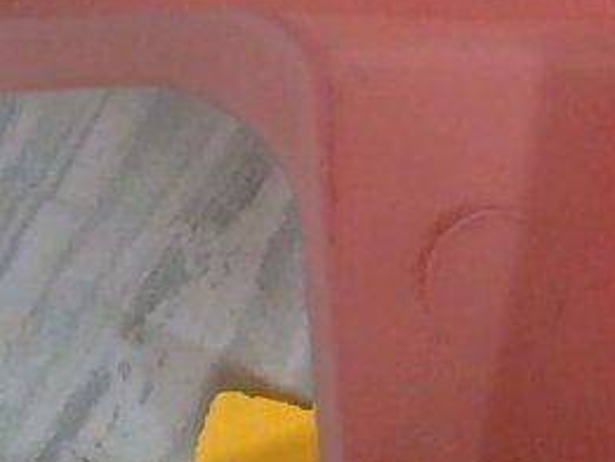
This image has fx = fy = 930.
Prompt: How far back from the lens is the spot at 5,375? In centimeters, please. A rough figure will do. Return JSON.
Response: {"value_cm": 12}

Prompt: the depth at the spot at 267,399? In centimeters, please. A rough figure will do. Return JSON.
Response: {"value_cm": 12}

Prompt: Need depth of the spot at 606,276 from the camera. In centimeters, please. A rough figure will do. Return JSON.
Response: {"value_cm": 6}

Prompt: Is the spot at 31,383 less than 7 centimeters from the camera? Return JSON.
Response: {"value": false}

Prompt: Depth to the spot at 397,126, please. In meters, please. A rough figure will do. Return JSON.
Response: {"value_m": 0.06}

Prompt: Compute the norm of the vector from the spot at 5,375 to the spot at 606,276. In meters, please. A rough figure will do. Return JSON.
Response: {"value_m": 0.09}

